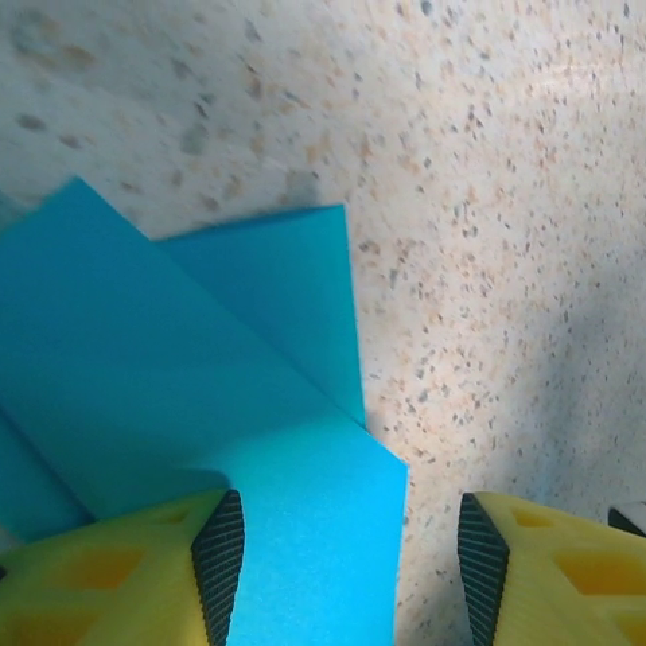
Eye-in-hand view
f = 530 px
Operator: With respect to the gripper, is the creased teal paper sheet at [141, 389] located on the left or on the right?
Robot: Left.
